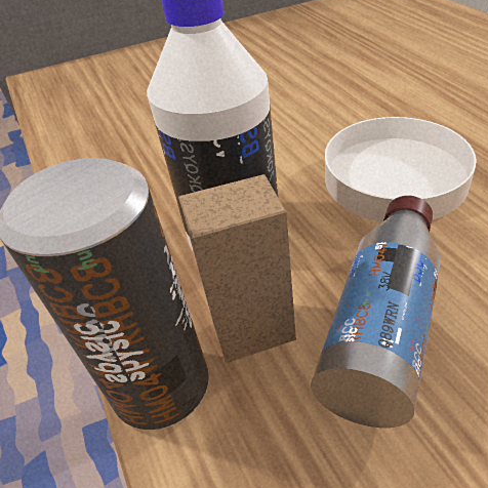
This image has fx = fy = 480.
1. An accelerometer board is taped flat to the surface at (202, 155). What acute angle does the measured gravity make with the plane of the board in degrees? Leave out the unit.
0
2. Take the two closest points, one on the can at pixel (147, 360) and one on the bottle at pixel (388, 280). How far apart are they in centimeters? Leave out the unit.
6
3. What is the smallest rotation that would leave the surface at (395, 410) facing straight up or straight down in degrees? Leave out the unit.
90
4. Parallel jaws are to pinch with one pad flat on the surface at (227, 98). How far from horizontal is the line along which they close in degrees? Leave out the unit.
33
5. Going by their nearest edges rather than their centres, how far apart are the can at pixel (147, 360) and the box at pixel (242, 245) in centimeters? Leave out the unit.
1
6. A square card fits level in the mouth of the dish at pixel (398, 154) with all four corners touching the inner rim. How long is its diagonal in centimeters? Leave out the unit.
11
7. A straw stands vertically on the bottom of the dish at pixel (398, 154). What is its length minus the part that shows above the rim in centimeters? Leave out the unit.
2
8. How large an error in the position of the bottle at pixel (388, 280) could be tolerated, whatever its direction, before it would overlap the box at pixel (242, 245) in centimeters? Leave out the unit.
2
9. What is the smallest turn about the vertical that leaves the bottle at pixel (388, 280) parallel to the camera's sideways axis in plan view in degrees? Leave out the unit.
67
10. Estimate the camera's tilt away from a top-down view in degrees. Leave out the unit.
47
